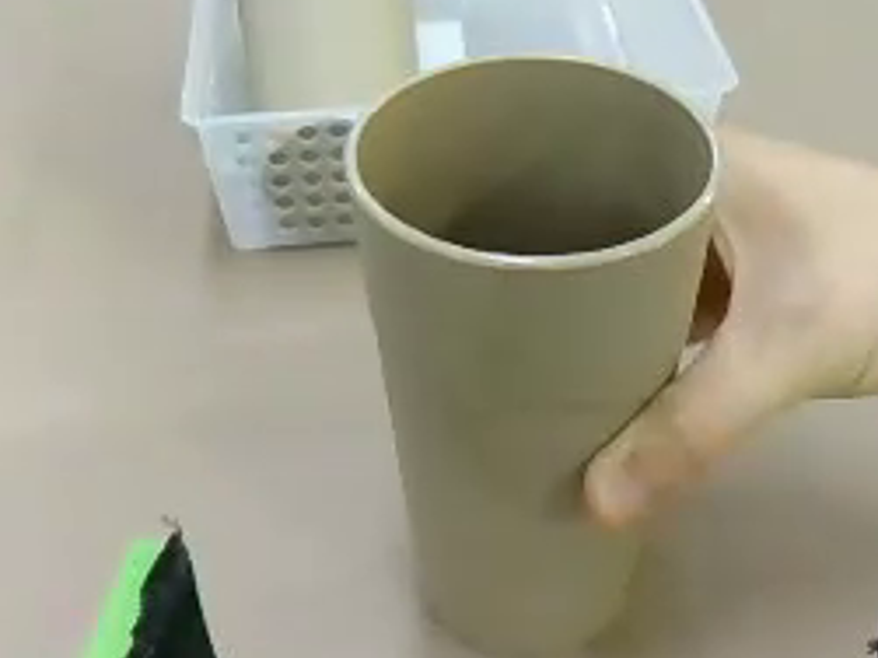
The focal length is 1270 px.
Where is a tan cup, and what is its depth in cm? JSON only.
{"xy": [533, 194], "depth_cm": 33.0}
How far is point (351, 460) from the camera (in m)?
0.418
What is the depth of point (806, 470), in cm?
41.9
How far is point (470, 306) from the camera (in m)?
0.263
